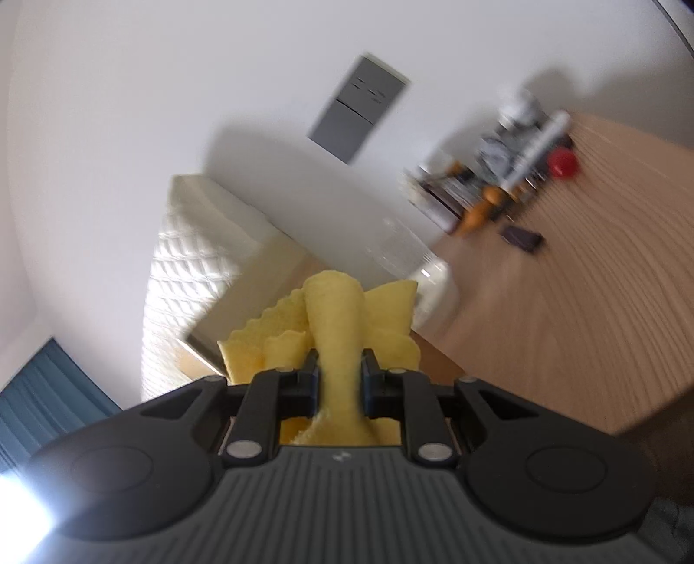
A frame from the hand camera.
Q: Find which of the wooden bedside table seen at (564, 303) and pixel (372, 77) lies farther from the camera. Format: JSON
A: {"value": "pixel (372, 77)"}
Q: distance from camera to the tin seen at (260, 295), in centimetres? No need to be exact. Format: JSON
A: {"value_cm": 18}
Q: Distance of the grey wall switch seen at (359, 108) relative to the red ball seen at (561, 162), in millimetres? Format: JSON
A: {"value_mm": 312}
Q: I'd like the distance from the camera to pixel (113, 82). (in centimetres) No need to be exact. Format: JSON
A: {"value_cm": 52}
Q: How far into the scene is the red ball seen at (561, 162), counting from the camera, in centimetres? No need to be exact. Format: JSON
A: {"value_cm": 24}
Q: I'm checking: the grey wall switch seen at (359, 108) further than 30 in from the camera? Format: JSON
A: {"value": false}
